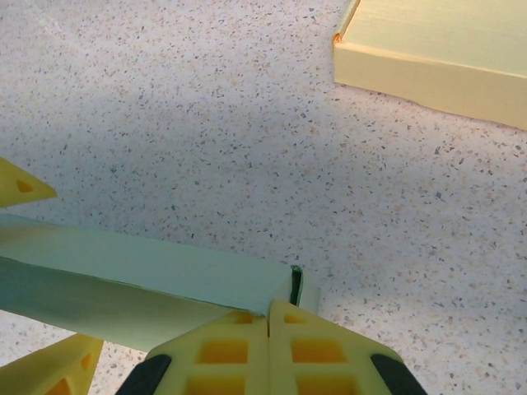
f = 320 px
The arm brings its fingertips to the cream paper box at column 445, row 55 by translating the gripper 10.7cm right, 6.6cm up and 14.3cm forward.
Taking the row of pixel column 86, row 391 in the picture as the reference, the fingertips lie above it.
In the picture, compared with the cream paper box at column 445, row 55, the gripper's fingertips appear lower.
